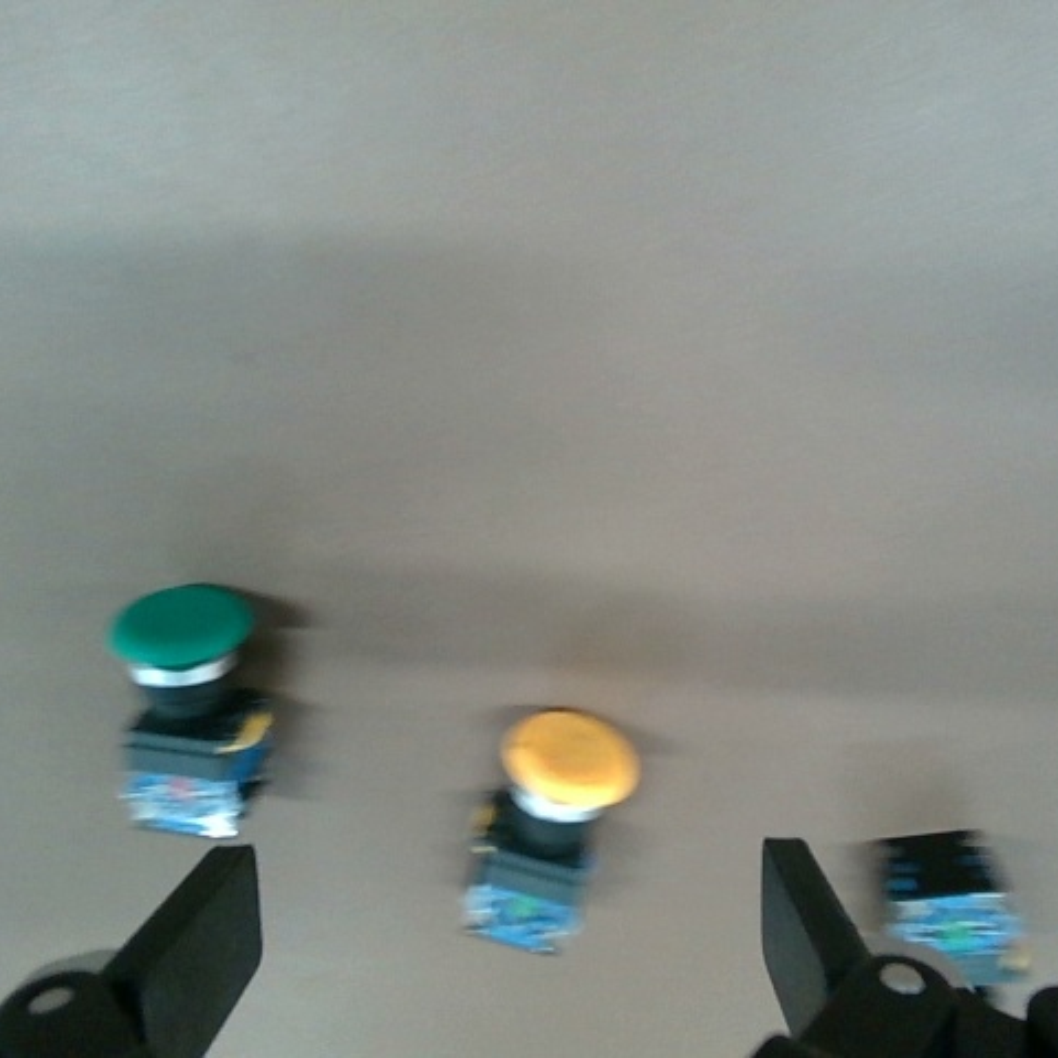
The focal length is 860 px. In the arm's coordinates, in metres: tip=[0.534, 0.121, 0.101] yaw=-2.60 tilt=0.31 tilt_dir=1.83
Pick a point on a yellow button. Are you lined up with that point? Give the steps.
Yellow button: at (565, 754)
Spot straight below the gripper: (565, 605)
Error right in the image ≈ 0.000 m
Error up in the image ≈ -0.040 m
Image right, in the arm's axes = (cos(yaw), sin(yaw)) = (cos(-2.60), sin(-2.60)) = (-0.857, -0.516)
Image up, in the arm's axes = (-sin(yaw), cos(yaw)) = (0.516, -0.857)
Move = error right × image right + error up × image up = 0.000 × (-0.857, -0.516) + (-0.040) × (0.516, -0.857) = (-0.021, 0.034) m
New position = tip + move = (0.534, 0.121) + (-0.021, 0.034) = (0.513, 0.155) m
Length of the move = √((-0.021)² + 0.034²) = 0.040 m
Lined up (within 0.02 m)? 0.040 ≥ 0.02, so no
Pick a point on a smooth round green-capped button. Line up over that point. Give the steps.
Smooth round green-capped button: at (188, 627)
Spot straight below the gripper: (565, 605)
Error right in the image ≈ -0.112 m
Error up in the image ≈ 0.000 m
Image right, in the arm's axes = (cos(yaw), sin(yaw)) = (cos(-2.60), sin(-2.60)) = (-0.857, -0.516)
Image up, in the arm's axes = (-sin(yaw), cos(yaw)) = (0.516, -0.857)
Move = error right × image right + error up × image up = -0.112 × (-0.857, -0.516) + 0.000 × (0.516, -0.857) = (0.096, 0.058) m
New position = tip + move = (0.534, 0.121) + (0.096, 0.058) = (0.630, 0.179) m
Length of the move = √(0.096² + 0.058²) = 0.112 m
Lined up already (within 0.02 m)? 0.112 ≥ 0.02, so no
